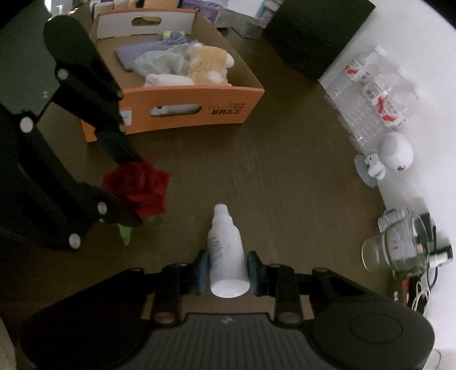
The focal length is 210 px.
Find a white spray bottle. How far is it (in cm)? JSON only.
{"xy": [226, 250], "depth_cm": 13.8}
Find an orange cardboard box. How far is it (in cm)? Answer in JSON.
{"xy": [182, 111], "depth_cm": 23.8}
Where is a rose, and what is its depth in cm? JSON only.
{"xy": [139, 185], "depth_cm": 13.2}
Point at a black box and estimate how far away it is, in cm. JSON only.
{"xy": [313, 34], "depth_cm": 37.3}
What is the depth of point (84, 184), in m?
0.091
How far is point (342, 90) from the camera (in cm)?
42.8
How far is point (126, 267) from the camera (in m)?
0.180
